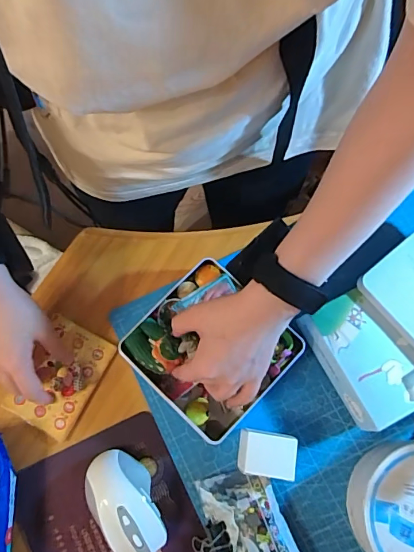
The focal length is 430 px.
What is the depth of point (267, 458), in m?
0.43
